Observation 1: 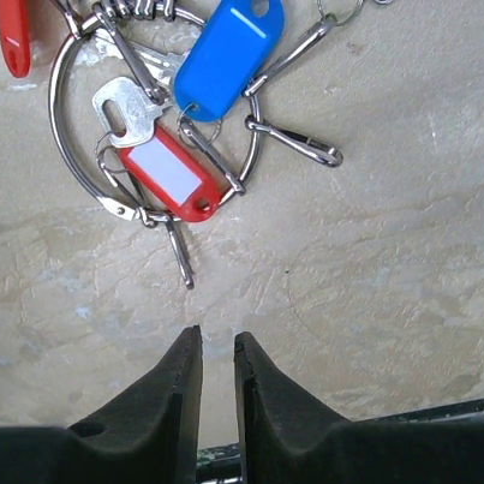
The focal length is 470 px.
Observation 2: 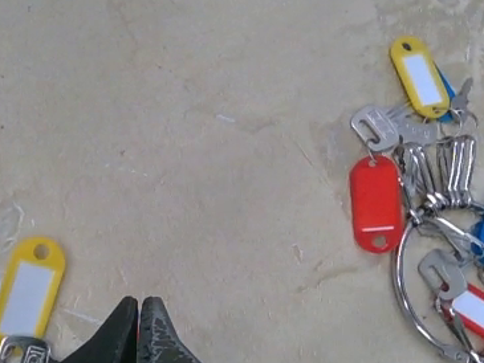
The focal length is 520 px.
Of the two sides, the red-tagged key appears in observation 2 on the right.
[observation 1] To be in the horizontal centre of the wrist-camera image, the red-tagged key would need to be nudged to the right.
